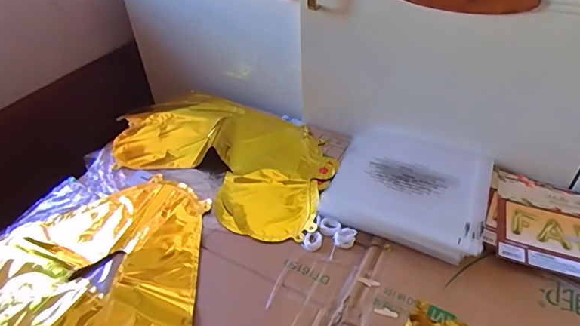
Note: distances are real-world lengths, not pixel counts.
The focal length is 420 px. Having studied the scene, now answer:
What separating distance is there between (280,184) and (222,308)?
216 mm

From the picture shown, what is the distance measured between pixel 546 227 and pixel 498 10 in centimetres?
30.4

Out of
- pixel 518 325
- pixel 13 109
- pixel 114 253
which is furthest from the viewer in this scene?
pixel 13 109

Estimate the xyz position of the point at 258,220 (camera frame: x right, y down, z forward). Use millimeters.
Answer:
(-45, 84, 614)

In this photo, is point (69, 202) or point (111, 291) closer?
point (111, 291)

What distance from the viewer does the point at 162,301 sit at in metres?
0.52

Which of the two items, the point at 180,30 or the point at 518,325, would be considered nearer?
the point at 518,325

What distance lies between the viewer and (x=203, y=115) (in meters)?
0.82

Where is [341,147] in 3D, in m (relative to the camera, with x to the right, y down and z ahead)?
(0.092, -0.027, 0.748)

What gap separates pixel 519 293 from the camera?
20.77 inches

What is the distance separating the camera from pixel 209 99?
86.4 cm

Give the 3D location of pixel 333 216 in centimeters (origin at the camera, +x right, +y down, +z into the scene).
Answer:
(6.2, 7.8, 60.7)

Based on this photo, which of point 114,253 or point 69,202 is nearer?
point 114,253

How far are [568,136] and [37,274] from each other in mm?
777

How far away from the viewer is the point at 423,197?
2.027 feet

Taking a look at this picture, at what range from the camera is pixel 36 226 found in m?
0.63

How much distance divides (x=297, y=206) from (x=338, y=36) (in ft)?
0.95

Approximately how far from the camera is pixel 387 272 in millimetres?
553

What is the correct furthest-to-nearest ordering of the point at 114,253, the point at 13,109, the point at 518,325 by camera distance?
the point at 13,109 > the point at 114,253 > the point at 518,325

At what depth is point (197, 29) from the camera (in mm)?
1006

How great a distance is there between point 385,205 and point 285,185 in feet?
0.51

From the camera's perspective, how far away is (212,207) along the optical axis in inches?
25.07

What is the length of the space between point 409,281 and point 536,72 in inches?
14.56
